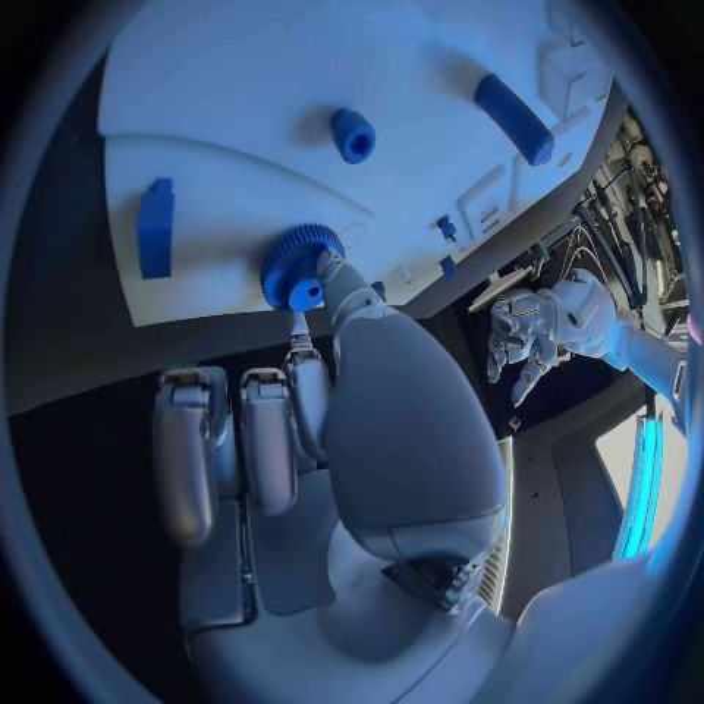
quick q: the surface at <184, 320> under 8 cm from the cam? No.
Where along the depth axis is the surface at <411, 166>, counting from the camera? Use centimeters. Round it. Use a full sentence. The camera sees the surface at <411, 166> at a depth of 8 cm.
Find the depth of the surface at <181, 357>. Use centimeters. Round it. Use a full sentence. The surface at <181, 357> sits 17 cm from the camera.
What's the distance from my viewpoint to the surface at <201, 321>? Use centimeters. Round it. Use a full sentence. Along the camera's viewing axis, the surface at <201, 321> is 14 cm out.
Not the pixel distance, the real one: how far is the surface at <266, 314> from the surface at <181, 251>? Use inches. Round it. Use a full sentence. Between the surface at <266, 314> and the surface at <181, 251>, the distance is 4 in.
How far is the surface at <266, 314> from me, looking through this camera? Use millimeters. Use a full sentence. The depth of the surface at <266, 314> is 186 mm.
